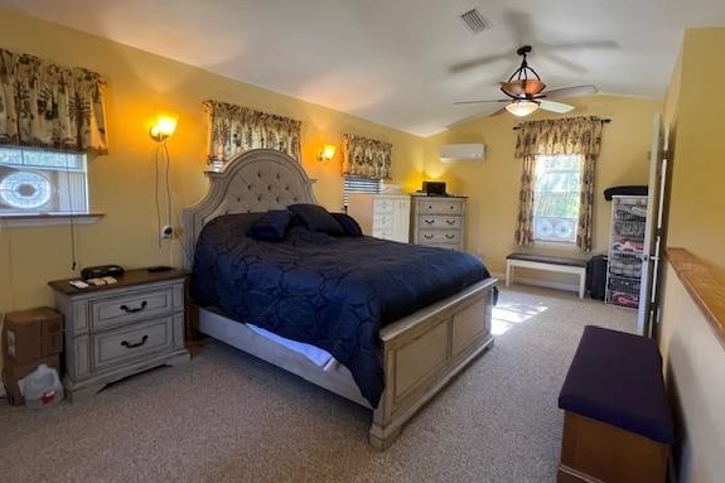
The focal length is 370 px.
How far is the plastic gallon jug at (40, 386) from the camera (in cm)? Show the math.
Endpoints: (20, 391), (60, 380)
Real size ≈ 25.4 cm
Apparent size = √((60 - 20)² + (391 - 380)²) = 41 px
Distance = focal length · real size / apparent size = 370 · 25.4 / 41 = 229.2 cm
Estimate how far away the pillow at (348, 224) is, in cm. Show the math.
Endpoints: (330, 213), (362, 235)
Real size ≈ 41.3 cm
Apparent size = √((362 - 330)² + (235 - 213)²) = 39 px
Distance = focal length · real size / apparent size = 370 · 41.3 / 39 = 391.8 cm
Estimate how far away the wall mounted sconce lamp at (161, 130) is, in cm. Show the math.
Endpoints: (149, 128), (176, 128)
Real size ≈ 21.6 cm
Apparent size = 176 - 149 = 27 px
Distance = focal length · real size / apparent size = 370 · 21.6 / 27 = 296.0 cm
